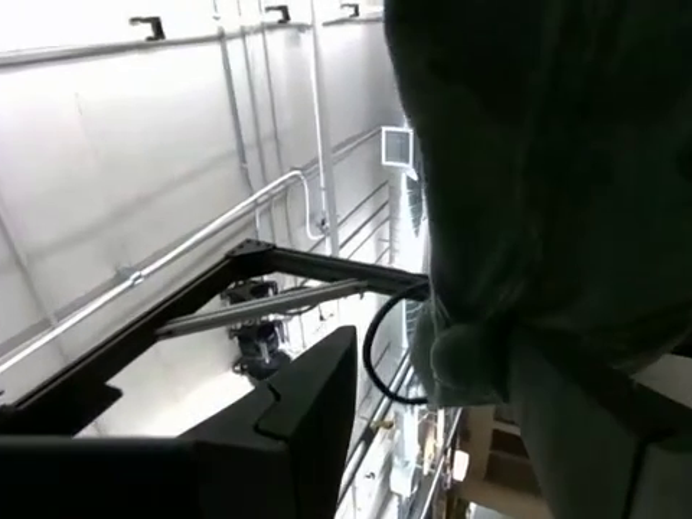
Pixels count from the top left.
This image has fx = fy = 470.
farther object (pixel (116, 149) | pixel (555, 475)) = Pixel (116, 149).
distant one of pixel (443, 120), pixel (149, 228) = Pixel (149, 228).
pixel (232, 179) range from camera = 257 cm.
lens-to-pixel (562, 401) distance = 7 cm.
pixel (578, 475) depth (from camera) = 7 cm.
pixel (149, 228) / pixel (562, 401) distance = 231 cm.
